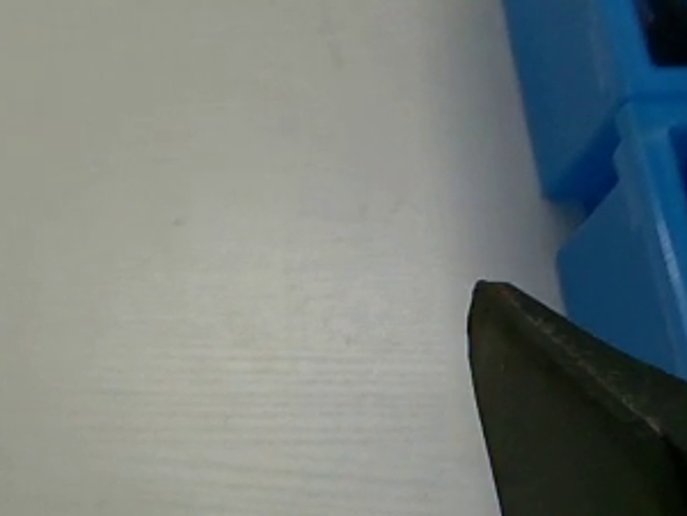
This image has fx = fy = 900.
Which is nearest the camera out of point (319, 63) and point (640, 418)? Point (640, 418)
Tell me how far into the scene point (498, 92) sits, measured from the camera. No need to be exact. Roughly 425 millimeters
For this image, is the camera closer to point (99, 395) or not, when compared with point (433, 115)? (Y/N) Y
Distance of point (662, 253) from the lens? No need to be exact. Roughly 287 millimeters
camera to point (610, 404) distance pls
No need to be exact. Roughly 95 millimeters
